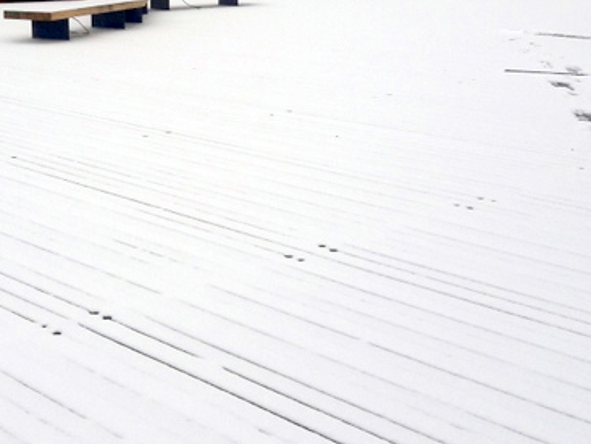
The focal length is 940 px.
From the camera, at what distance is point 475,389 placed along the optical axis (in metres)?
3.19

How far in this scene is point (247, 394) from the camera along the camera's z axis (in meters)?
3.11

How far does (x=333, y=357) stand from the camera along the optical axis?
3371 mm

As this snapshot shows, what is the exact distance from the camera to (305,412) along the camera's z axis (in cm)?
302

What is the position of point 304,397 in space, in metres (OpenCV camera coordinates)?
(0.02, 0.57, 3.10)

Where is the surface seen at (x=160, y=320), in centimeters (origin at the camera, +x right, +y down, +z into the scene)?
(-52, 38, 363)

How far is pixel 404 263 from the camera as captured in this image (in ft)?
13.8

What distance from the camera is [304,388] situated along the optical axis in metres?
3.16

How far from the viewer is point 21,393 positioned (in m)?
3.09

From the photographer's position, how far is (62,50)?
10170 mm

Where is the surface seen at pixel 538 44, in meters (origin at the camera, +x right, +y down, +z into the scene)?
(2.81, -2.08, 11.18)

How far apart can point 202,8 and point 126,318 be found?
500 inches

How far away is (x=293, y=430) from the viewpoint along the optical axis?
2920 mm
